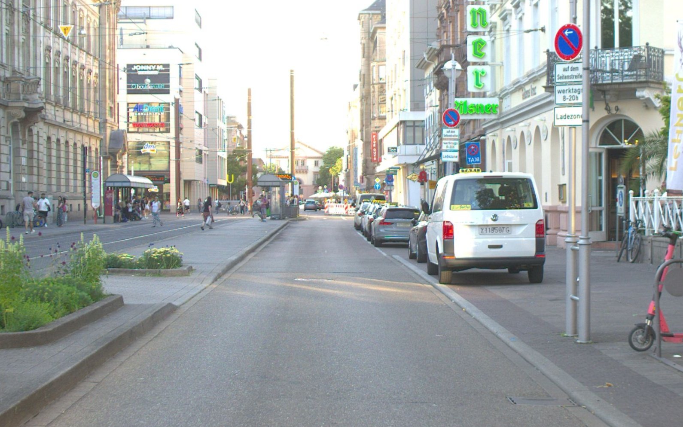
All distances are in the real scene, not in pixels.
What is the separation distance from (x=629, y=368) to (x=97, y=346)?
190 inches

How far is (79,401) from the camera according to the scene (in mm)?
10875

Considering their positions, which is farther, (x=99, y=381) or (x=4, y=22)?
(x=4, y=22)

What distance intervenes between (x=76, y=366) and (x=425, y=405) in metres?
2.82

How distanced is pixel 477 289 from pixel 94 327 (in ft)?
33.0

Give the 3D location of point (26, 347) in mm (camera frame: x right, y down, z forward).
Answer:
(-2876, 1215, 13440)

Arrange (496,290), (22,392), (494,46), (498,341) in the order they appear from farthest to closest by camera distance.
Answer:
1. (494,46)
2. (496,290)
3. (498,341)
4. (22,392)

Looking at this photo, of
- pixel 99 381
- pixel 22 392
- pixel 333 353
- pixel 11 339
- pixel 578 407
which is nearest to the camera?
pixel 22 392

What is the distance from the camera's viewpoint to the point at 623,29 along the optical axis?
150ft

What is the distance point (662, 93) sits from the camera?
39.4m

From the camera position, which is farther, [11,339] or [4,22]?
[4,22]

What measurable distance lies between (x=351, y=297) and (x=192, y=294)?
2.42 metres

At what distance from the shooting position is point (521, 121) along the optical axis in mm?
54993

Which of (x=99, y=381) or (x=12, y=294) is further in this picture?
(x=12, y=294)

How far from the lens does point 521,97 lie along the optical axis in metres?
54.4

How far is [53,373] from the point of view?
1121 centimetres

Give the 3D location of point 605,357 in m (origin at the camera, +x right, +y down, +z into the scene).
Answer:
(2.53, 1.36, 14.10)

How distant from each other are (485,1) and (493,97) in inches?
424

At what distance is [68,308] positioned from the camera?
51.3 feet

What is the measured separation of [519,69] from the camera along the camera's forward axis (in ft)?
181

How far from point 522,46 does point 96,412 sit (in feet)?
152

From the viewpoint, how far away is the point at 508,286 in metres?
24.9

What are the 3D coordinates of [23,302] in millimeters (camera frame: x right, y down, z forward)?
(-3180, 881, 14709)
